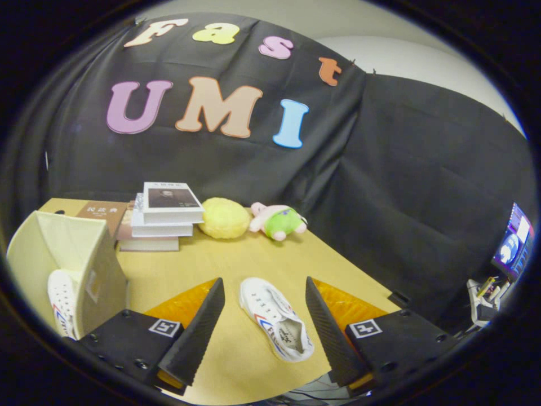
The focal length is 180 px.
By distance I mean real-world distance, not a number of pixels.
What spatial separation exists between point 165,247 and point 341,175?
98.8 cm

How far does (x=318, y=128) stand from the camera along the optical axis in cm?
91.4

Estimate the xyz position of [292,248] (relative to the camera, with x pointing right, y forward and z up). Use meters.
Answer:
(0.072, 0.579, -0.168)

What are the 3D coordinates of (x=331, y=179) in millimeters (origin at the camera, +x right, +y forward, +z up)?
(373, 1093, 168)

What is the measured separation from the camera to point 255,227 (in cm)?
61.3

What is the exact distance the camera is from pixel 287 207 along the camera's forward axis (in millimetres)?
636

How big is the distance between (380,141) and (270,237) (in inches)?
32.90

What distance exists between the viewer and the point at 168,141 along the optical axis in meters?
0.65

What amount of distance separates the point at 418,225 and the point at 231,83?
1157 millimetres

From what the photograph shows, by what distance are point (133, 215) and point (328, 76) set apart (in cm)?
119.1

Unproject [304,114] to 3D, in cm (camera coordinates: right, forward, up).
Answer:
(17.6, 85.3, 53.0)

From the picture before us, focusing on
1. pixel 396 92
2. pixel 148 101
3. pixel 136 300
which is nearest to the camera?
pixel 136 300

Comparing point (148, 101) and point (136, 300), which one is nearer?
point (136, 300)

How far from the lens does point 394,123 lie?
75.9 cm

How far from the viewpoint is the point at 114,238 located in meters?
0.35

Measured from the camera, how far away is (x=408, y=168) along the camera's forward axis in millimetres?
730

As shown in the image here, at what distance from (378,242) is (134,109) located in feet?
4.50

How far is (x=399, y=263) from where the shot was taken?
73.4 cm

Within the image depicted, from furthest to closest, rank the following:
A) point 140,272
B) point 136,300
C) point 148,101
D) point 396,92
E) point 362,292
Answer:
point 396,92 > point 148,101 > point 362,292 > point 140,272 > point 136,300

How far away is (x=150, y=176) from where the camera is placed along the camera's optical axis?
67.7 cm

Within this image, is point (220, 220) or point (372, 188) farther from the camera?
point (372, 188)

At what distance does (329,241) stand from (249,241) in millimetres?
688

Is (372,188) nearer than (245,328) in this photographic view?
No
